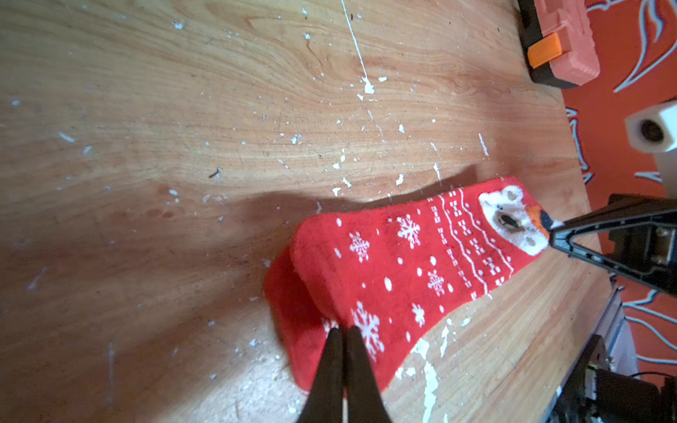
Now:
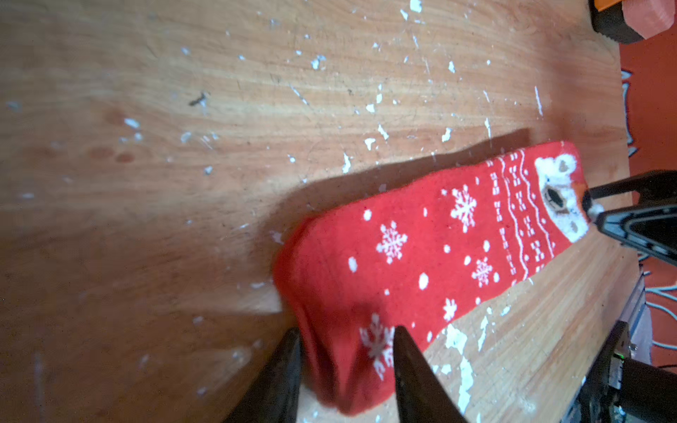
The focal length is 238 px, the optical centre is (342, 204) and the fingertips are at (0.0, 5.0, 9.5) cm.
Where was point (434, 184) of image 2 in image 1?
[382, 214]
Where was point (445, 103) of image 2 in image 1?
[397, 156]
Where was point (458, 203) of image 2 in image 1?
[403, 226]
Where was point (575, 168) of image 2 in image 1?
[523, 195]
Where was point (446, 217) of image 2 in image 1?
[395, 236]
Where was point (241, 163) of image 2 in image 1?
[242, 212]
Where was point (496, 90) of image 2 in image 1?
[443, 141]
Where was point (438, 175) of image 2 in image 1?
[384, 208]
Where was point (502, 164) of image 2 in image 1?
[441, 199]
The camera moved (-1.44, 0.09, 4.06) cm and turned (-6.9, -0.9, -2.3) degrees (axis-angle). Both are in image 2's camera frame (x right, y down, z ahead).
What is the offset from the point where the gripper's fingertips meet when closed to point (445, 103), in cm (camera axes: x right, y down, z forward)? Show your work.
In image 1: (397, 156)
Lens distortion: small
Corrected for the turn = (397, 156) rotated by (6.9, 0.9, 2.3) degrees = (405, 127)
Parallax in x = 405 - 445 = -40 px
Pixels from centre = 405 - 342 = 63 px
Depth = (focal length * move right - pixels from centre * move ahead) / parallax = (238 * (-1.44) - 63 * 4.06) / (-40) = (-342.72 - 255.78) / (-40) = -598.5 / (-40) = 15.0 cm
Right of the camera ~ 6.5 cm
Down from the camera ~ -6.0 cm
Offset = (right, down, depth) - fingertips = (6.5, -6.0, 15.0) - (0.0, 5.0, 9.5) = (6.5, -11.0, 5.5) cm
Between the fingers? no
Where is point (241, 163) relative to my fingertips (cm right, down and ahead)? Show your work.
In image 1: (242, 212)
Lens distortion: small, but non-square pixels can throw off triangulation
Depth by eye ~ 8.7 cm
Right of the camera = (x - centre x) * depth / focal length = (241 - 342) * 8.7 / 238 = -3.7 cm
Down from the camera = (y - centre y) * depth / focal length = (163 - 204) * 8.7 / 238 = -1.5 cm
Offset = (right, down, depth) - fingertips = (-3.7, -1.5, 8.7) - (0.0, 5.0, 9.5) = (-3.7, -6.5, -0.8) cm
Between the fingers? no
